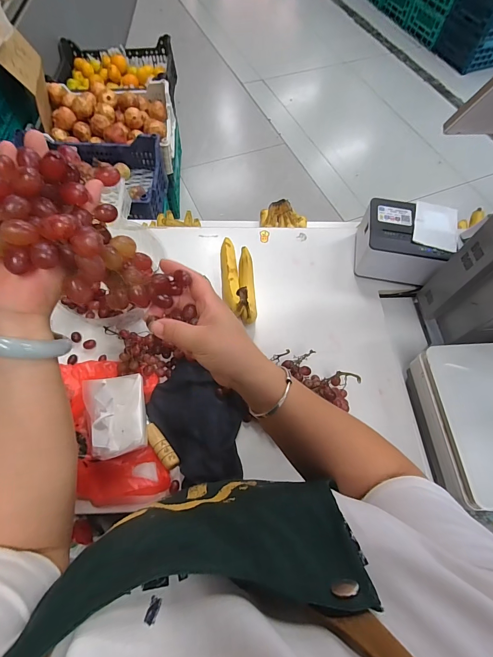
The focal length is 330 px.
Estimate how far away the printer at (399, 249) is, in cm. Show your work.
Endpoints: (354, 253), (452, 253)
True span ≈ 21.7 cm
Span in the image = 452 − 354 = 98 px
Distance = focal length × true span ÷ span in the image = 330 × 21.7 ÷ 98 = 73.1 cm
